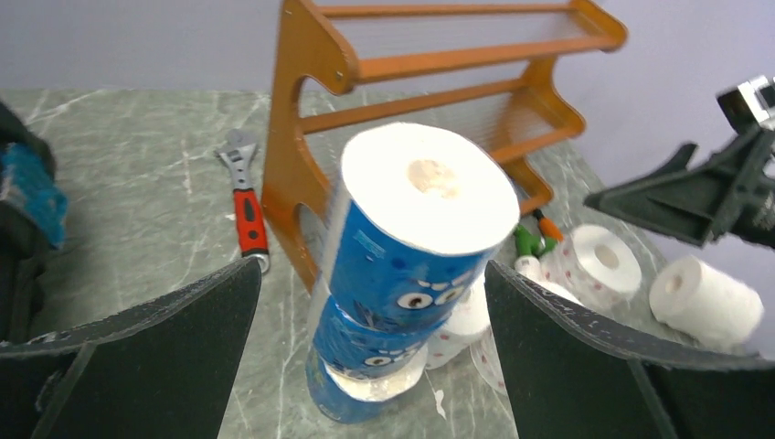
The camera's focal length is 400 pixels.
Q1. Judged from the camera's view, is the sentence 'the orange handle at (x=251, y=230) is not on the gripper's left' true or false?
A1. false

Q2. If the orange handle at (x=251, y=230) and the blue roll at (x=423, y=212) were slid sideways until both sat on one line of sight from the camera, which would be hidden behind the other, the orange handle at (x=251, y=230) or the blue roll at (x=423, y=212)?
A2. the orange handle

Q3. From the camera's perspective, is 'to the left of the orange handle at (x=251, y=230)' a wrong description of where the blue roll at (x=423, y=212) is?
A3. yes

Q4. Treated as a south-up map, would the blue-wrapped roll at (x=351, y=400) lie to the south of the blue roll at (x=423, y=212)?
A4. no

